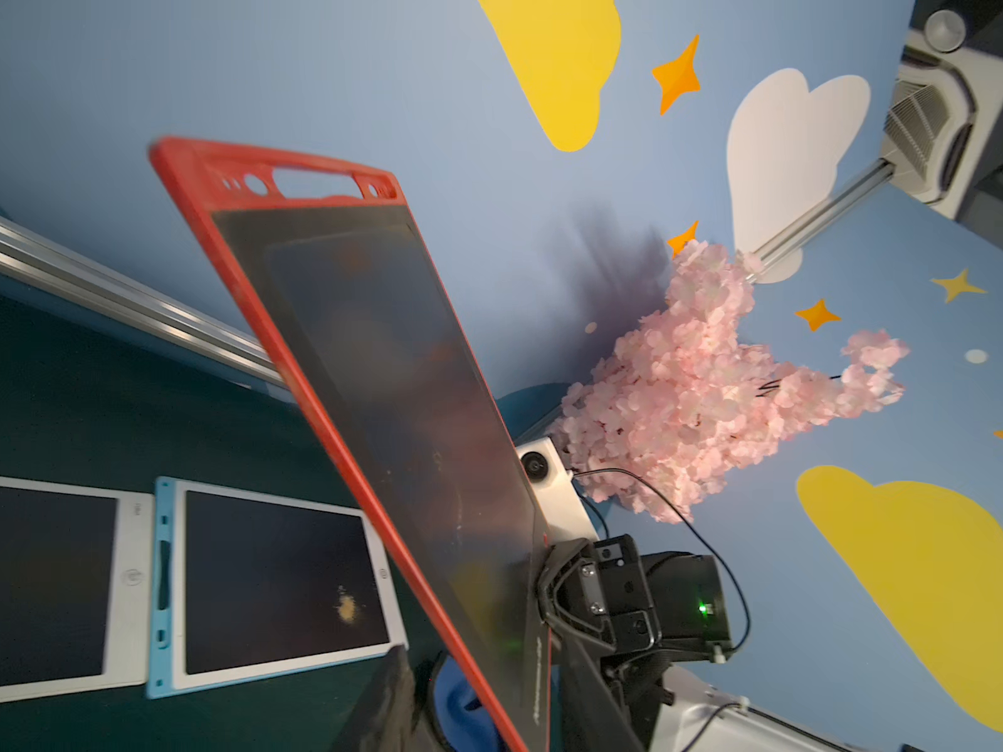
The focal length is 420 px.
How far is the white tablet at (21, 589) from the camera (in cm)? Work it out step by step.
Real span ≈ 14.2 cm
Edges: (21, 480), (21, 699)
Span in pixels = 699 − 480 = 219 px
Distance = focal length × real span ÷ span in pixels = 420 × 14.2 ÷ 219 = 27.2 cm
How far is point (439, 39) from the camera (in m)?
0.361
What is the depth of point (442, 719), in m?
0.482
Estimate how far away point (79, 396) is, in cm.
38.1
